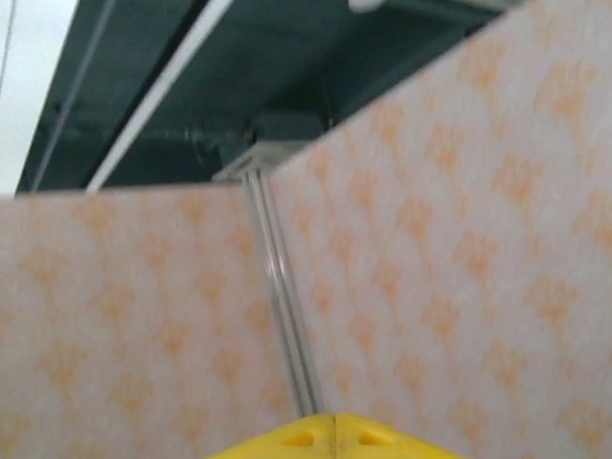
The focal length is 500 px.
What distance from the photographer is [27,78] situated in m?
2.343

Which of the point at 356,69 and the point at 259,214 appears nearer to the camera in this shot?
the point at 259,214

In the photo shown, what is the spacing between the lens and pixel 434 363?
603mm

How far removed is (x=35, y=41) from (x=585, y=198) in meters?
2.261

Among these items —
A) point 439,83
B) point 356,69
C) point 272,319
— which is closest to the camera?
point 439,83

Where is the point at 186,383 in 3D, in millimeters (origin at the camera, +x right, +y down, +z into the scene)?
(-168, 219, 711)

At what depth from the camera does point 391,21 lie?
346.8 centimetres

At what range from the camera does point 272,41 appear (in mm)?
3598

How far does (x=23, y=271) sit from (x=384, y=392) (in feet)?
1.608

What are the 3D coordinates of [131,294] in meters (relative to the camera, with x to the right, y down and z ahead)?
(-0.239, 0.090, 0.704)

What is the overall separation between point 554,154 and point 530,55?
97mm

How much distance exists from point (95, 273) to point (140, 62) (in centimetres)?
343.6

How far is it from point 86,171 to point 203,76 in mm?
1131

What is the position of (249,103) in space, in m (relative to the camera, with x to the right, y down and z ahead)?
(-0.472, -1.070, 4.340)

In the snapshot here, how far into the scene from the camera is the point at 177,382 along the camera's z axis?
2.313ft

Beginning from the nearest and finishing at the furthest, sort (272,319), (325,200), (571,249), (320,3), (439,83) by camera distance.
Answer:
(571,249) → (439,83) → (325,200) → (272,319) → (320,3)

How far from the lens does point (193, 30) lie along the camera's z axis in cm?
224.2

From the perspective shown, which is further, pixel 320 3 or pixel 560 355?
pixel 320 3

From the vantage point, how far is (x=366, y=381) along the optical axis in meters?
0.704

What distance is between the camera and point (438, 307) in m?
0.590

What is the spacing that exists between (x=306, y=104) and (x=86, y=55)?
220.9cm

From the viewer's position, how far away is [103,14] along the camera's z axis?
2.275 meters
